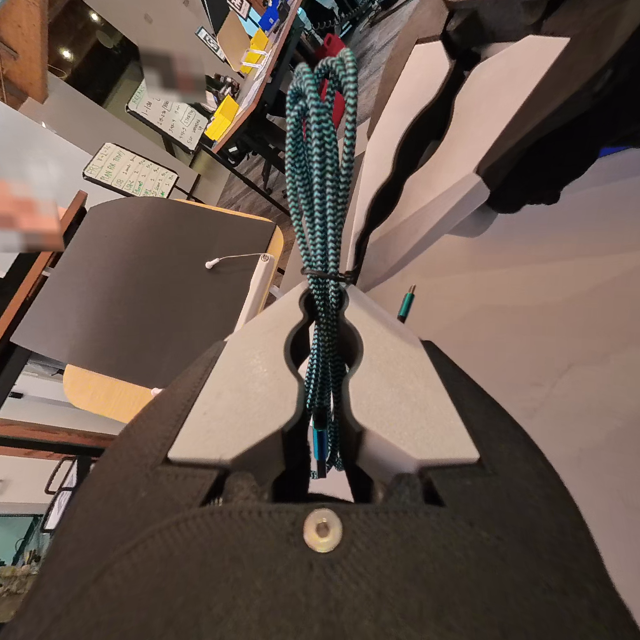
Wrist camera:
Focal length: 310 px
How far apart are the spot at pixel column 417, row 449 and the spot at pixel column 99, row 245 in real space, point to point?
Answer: 24.7 inches.
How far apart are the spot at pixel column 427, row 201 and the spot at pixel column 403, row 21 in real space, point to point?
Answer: 137.8 inches.
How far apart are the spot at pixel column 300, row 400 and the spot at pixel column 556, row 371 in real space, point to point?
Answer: 12.4 inches.
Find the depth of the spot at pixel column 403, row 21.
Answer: 99.5 inches.
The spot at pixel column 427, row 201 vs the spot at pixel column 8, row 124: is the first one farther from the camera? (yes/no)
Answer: No.
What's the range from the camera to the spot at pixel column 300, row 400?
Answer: 3.0 inches.
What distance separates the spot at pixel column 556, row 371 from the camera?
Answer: 11.5 inches.
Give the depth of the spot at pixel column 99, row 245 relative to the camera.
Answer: 21.0 inches.
